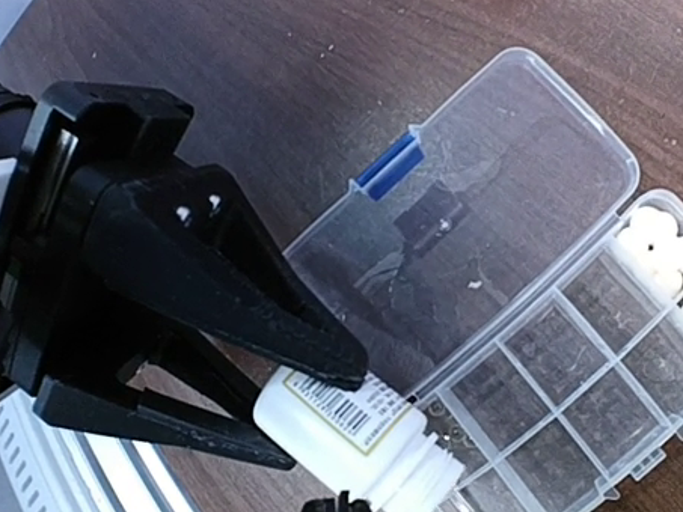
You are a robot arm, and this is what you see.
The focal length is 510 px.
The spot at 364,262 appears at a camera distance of twenty centimetres.
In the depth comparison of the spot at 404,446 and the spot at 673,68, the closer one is the spot at 404,446.
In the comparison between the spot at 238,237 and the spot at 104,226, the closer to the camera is the spot at 104,226.
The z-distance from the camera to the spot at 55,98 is ten centimetres.
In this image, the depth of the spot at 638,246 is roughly fifteen centimetres.
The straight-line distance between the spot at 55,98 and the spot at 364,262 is thirteen centimetres.
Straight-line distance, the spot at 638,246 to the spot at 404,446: ten centimetres.
